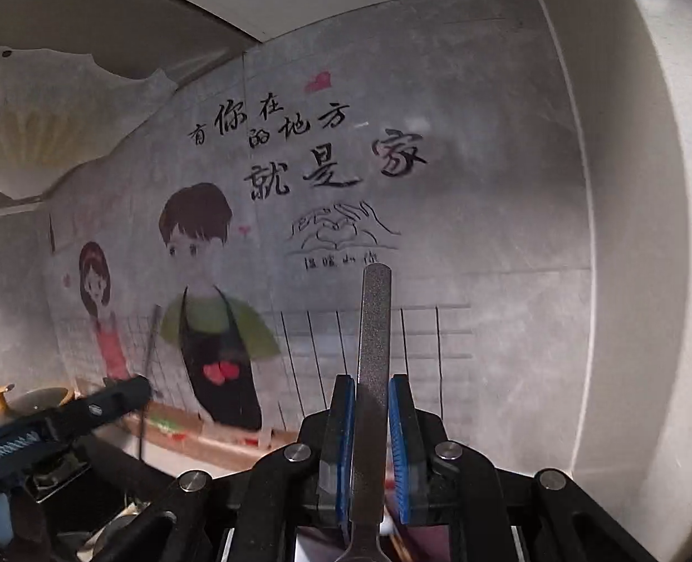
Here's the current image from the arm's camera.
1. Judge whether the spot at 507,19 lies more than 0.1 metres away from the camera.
Yes
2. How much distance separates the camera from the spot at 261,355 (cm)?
48.6 centimetres
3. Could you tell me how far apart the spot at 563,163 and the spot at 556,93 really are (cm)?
8.2 centimetres
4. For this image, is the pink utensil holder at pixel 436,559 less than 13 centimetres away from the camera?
No
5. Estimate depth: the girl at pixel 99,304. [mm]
658 millimetres
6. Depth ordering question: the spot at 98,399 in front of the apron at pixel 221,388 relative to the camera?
Yes
